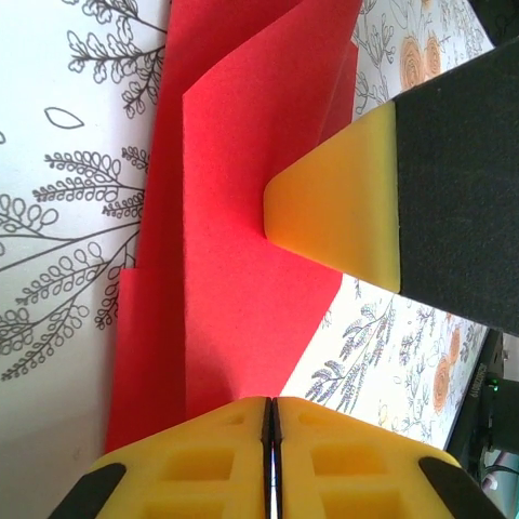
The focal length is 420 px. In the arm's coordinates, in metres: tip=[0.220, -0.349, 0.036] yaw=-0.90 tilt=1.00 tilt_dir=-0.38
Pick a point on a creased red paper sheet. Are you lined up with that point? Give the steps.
Creased red paper sheet: at (221, 345)
Going straight down, the gripper lands at: (211, 397)
Gap right in the image ≈ 0.002 m
Gap up in the image ≈ 0.012 m
Image right, in the arm's axes = (cos(yaw), sin(yaw)) = (cos(-0.90), sin(-0.90)) = (0.622, -0.783)
Image up, in the arm's axes = (-sin(yaw), cos(yaw)) = (0.783, 0.622)
Move = gap right · image right + gap up · image up = 0.002 · (0.622, -0.783) + 0.012 · (0.783, 0.622) = (0.011, 0.006) m
New position = tip + move = (0.220, -0.349) + (0.011, 0.006) = (0.231, -0.343) m
Distance to move = √(0.011² + 0.006²) = 0.013 m
Lined up (within 0.02 m)? 0.013 < 0.02, so yes
